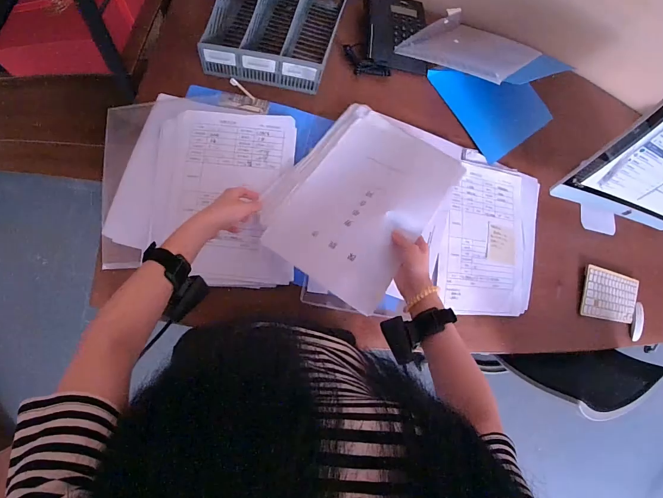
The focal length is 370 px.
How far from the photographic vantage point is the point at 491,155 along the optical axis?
2.329 feet

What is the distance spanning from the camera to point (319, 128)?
2.127 feet

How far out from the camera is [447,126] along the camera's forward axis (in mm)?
693

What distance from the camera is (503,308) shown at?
2.203 ft

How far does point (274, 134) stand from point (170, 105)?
20.1 cm

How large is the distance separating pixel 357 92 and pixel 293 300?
0.408 m

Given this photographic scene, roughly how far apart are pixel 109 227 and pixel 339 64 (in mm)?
545

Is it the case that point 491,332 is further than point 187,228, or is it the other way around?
point 491,332

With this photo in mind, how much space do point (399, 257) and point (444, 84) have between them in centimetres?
40.5

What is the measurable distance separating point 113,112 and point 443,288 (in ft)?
2.293

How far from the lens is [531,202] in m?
0.717

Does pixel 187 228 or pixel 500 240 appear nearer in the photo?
pixel 187 228

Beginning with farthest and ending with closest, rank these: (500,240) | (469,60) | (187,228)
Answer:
(500,240) > (469,60) > (187,228)

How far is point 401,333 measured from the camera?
498 millimetres

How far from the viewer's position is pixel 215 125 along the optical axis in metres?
0.597

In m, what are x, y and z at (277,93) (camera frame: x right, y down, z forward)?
(-0.097, -0.300, 0.654)

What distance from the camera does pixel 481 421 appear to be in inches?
15.38

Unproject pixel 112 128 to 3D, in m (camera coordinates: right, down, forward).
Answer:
(-0.404, -0.227, 0.566)

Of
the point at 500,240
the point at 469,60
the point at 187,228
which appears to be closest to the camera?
the point at 187,228

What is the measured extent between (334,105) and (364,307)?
37.9 centimetres

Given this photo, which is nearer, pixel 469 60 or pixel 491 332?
pixel 469 60

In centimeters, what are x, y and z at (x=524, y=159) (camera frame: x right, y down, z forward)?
(46.9, -20.4, 76.8)

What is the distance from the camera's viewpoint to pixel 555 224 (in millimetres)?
754
